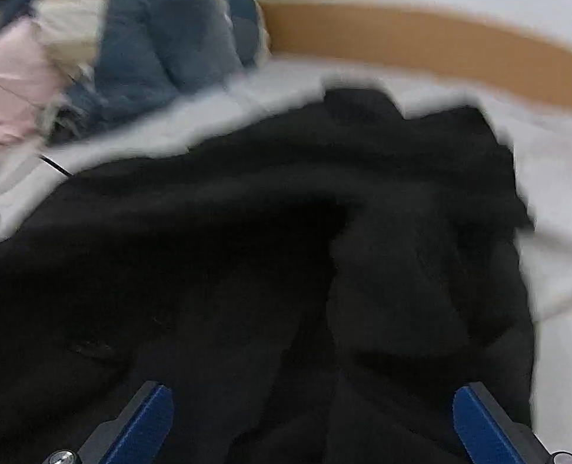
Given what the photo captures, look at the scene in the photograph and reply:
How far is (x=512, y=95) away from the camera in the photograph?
0.78m

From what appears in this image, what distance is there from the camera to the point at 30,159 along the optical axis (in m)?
0.51

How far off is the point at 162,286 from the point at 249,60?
935 mm

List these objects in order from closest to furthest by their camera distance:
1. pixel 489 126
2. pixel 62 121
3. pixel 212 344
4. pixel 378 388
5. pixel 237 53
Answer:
pixel 378 388
pixel 212 344
pixel 489 126
pixel 62 121
pixel 237 53

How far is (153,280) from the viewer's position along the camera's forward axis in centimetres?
19.9

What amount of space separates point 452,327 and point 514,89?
0.94m

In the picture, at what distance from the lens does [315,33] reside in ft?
3.35

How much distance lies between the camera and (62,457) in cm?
6.0

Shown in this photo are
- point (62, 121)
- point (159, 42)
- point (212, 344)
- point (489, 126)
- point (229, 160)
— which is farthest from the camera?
point (159, 42)

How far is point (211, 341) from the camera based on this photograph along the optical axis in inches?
6.78

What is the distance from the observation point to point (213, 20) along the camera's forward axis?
713 mm

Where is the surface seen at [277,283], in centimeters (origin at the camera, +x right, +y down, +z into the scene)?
(-0.5, 2.9, 20.2)

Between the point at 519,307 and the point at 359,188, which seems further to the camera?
the point at 359,188

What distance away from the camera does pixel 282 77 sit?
2.933 feet

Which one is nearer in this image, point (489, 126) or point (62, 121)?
point (489, 126)

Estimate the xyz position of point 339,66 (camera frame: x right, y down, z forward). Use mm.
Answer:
(157, -518, 1035)

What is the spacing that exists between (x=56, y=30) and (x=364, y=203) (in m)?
0.83

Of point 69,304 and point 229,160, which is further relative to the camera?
point 229,160

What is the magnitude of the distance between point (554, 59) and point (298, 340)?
0.99 metres

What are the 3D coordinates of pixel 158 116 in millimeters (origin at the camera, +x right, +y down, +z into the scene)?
(-234, -217, 616)

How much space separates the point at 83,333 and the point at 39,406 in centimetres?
5.2

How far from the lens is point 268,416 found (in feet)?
0.46

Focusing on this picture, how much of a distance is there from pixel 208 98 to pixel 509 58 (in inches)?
29.92
